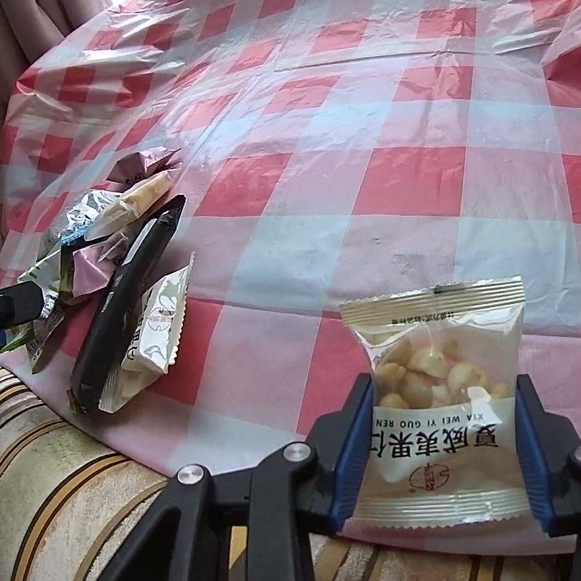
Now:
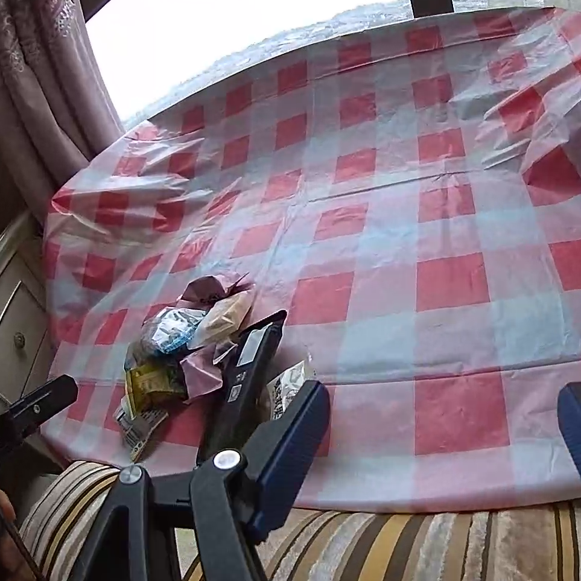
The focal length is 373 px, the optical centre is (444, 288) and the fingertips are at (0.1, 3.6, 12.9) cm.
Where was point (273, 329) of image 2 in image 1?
[165, 220]
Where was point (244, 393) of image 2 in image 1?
[114, 300]
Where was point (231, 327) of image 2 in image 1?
[127, 215]
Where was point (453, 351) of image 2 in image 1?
[388, 283]
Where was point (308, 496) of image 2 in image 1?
[158, 455]
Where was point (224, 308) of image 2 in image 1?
[132, 191]
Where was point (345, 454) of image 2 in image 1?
[210, 408]
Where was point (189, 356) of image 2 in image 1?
[85, 248]
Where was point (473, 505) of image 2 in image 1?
[357, 531]
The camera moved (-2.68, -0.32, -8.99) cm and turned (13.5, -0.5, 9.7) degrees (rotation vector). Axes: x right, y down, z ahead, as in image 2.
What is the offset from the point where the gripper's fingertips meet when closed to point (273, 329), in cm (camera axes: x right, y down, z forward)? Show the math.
Same point in image 1: (165, 220)
Lens distortion: too large to triangulate
Depth ≈ 25.2 cm
Right of the camera ≈ -12.6 cm
Down from the camera ≈ 3.1 cm
Offset = (right, down, depth) − fingertips = (-12.6, 3.1, 25.2) − (0.1, 3.6, 12.9) = (-12.7, -0.5, 12.3) cm
Between the fingers? no
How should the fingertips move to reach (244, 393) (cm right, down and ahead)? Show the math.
Same point in image 1: (114, 300)
Lens distortion: too large to triangulate
Depth ≈ 21.3 cm
Right of the camera ≈ -13.2 cm
Down from the camera ≈ 7.0 cm
Offset = (right, down, depth) − fingertips = (-13.2, 7.0, 21.3) − (0.1, 3.6, 12.9) = (-13.3, 3.4, 8.4) cm
Between the fingers? no
